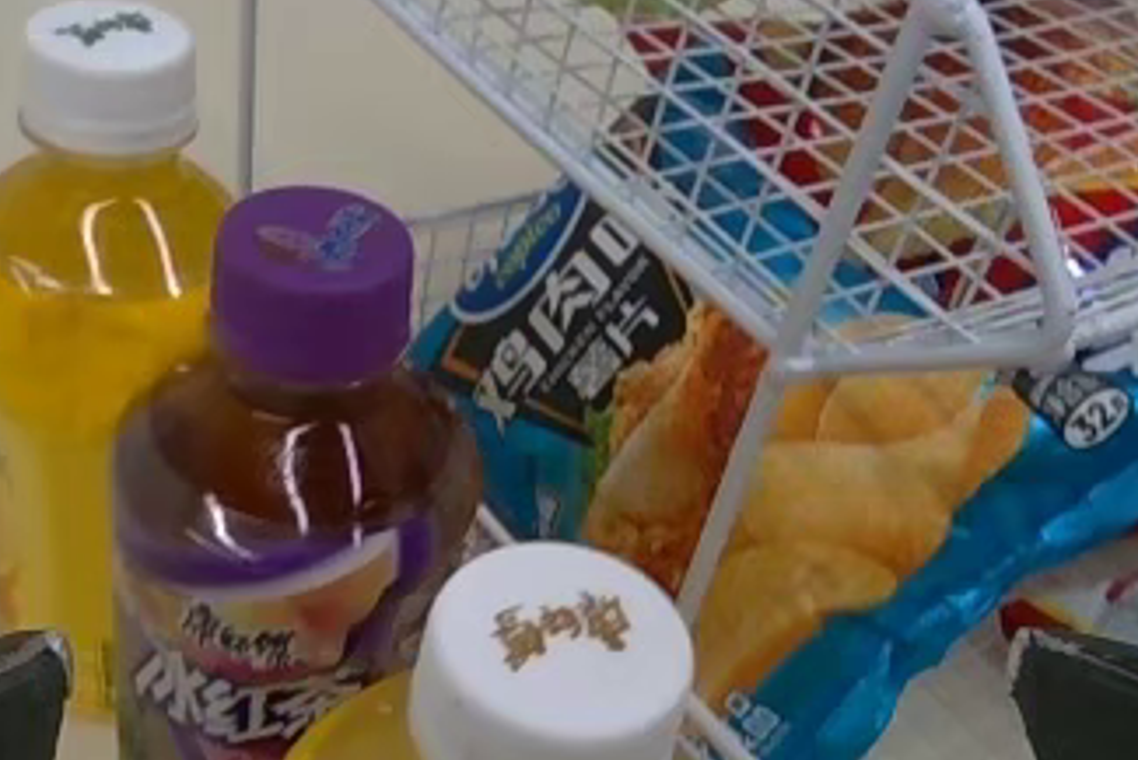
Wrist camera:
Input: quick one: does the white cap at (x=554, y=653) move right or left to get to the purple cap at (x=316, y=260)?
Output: left
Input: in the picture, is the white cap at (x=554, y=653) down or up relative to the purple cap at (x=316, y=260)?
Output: down
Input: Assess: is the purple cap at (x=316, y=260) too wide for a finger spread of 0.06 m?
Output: no
